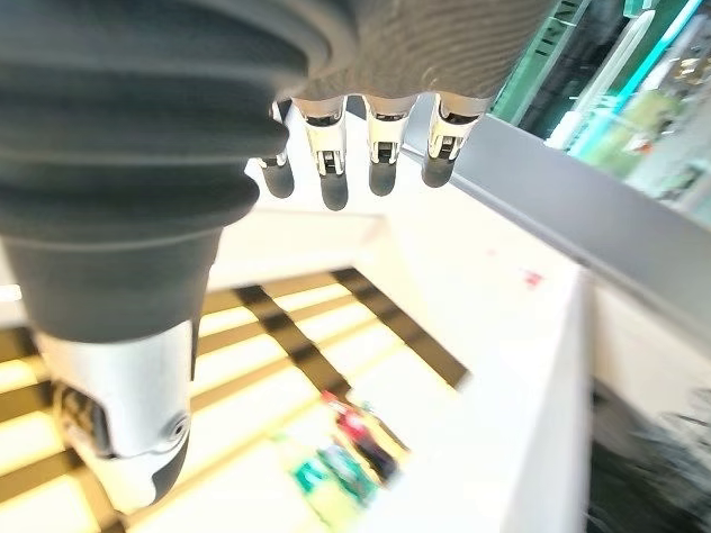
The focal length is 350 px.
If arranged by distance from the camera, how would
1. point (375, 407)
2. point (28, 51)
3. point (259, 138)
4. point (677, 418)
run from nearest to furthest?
point (28, 51)
point (259, 138)
point (677, 418)
point (375, 407)

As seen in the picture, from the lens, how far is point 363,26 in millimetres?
73

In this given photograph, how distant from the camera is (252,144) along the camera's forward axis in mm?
63

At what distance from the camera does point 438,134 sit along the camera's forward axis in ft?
0.475

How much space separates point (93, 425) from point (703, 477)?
472mm

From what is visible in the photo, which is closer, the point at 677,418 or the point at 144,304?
the point at 144,304

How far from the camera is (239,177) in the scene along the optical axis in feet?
0.216

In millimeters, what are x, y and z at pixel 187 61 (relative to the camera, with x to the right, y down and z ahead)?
(-23, -28, 50)

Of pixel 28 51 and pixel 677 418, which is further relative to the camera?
pixel 677 418

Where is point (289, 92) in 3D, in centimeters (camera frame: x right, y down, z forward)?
(-1.3, -3.3, 6.9)

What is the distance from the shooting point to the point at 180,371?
0.072 metres

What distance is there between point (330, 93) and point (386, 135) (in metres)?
0.061

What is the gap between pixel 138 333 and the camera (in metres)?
0.062

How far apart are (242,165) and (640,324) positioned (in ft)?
3.014

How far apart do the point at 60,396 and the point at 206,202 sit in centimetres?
5.0

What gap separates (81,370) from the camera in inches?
2.40

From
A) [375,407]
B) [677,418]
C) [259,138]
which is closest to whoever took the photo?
[259,138]

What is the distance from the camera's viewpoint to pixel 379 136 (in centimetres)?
15.9

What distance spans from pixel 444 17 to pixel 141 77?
5.9 cm

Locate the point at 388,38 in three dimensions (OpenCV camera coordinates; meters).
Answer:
(0.007, -0.048, 0.078)

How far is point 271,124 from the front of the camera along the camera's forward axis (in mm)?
66
